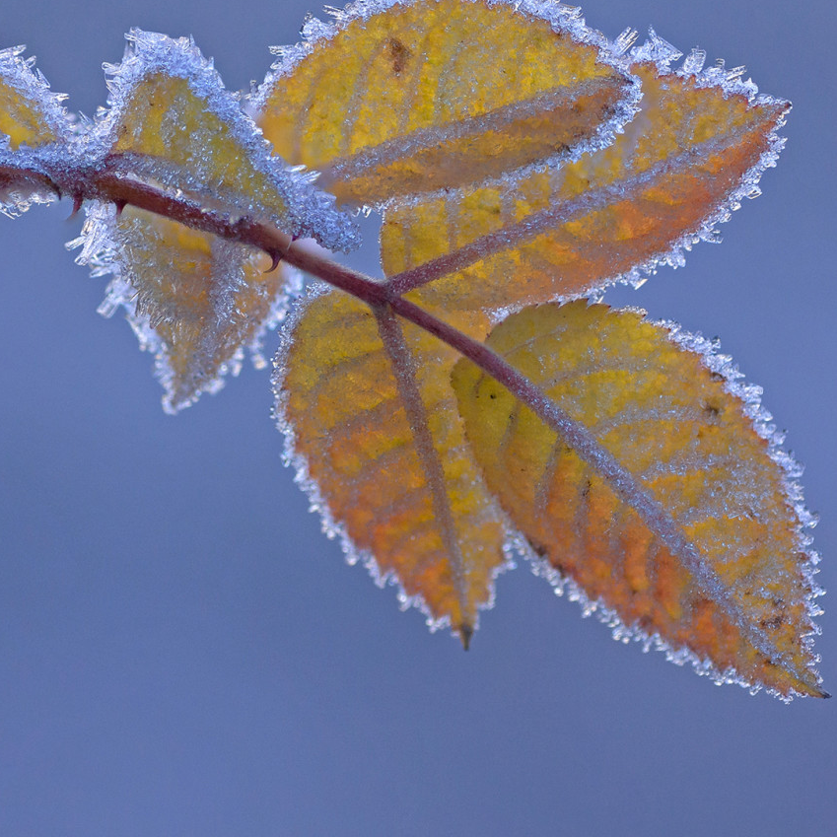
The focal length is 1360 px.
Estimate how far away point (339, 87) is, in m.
0.08
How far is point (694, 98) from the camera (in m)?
0.08
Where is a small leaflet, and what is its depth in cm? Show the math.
Location: (594, 200)
Opposite edges: (398, 289), (787, 108)
Size in the image = √((787 − 398)² + (289 − 108)²) = 429 px
True size ≈ 2.7 cm
Distance from the camera = focal length × true size ÷ size in the image = 1360 × 2.7 ÷ 429 = 8.6 cm
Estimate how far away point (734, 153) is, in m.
0.08
